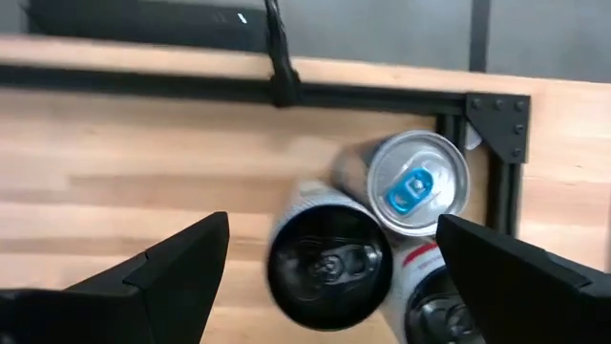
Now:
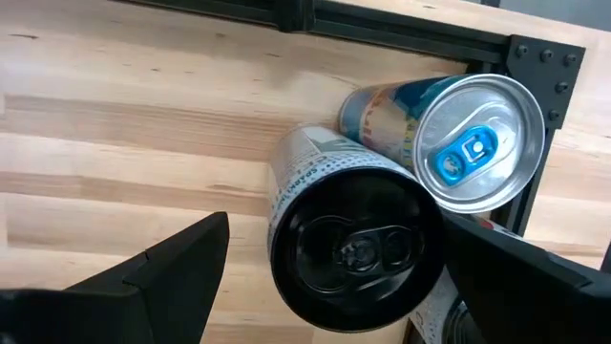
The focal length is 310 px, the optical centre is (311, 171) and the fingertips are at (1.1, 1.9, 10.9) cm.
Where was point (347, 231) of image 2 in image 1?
[318, 252]
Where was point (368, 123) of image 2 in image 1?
[347, 173]
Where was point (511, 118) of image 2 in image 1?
[440, 160]
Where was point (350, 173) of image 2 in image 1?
[316, 210]
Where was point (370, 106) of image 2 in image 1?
[349, 160]
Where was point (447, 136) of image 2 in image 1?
[394, 178]
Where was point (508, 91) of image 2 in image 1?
[434, 141]
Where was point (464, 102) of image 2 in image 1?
[403, 153]
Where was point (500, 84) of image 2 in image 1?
[427, 137]
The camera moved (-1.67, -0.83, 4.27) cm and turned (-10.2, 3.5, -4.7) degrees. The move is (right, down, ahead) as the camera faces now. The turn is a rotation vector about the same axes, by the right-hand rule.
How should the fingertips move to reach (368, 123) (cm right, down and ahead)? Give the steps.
In image 1: (347, 173)
Lens distortion: small
Without the rotation = (347, 173) rotated by (10.2, -3.5, 4.7) degrees = (330, 120)
Shift in x = 330 - 368 = -38 px
Pixels from centre = 330 - 311 = 19 px
Depth = (focal length · move right - pixels from centre · move ahead) / shift = (310 · (-1.67) - 19 · 4.27) / (-38) = (-517.7 - 81.13) / (-38) = -598.83 / (-38) = 15.8 cm
Right of the camera = (x - centre x) · depth / focal length = (368 - 311) · 15.8 / 310 = 2.9 cm
Down from the camera = (y - centre y) · depth / focal length = (123 - 171) · 15.8 / 310 = -2.4 cm
Offset = (right, down, depth) - fingertips = (2.9, -2.4, 15.8) - (1.1, 1.9, 10.9) = (1.8, -4.3, 4.9) cm
Between the fingers? no
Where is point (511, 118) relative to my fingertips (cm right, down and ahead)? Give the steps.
In image 1: (440, 160)
Lens distortion: small
Without the rotation = (440, 160) rotated by (10.2, -3.5, 4.7) degrees = (423, 115)
Shift in x = 423 - 511 = -88 px
Pixels from centre = 423 - 311 = 112 px
Depth = (focal length · move right - pixels from centre · move ahead) / shift = (310 · (-1.67) - 112 · 4.27) / (-88) = (-517.7 - 478.24) / (-88) = -995.94 / (-88) = 11.3 cm
Right of the camera = (x - centre x) · depth / focal length = (511 - 311) · 11.3 / 310 = 7.3 cm
Down from the camera = (y - centre y) · depth / focal length = (118 - 171) · 11.3 / 310 = -1.9 cm
Offset = (right, down, depth) - fingertips = (7.3, -1.9, 11.3) - (1.1, 1.9, 10.9) = (6.2, -3.8, 0.4) cm
Between the fingers? no
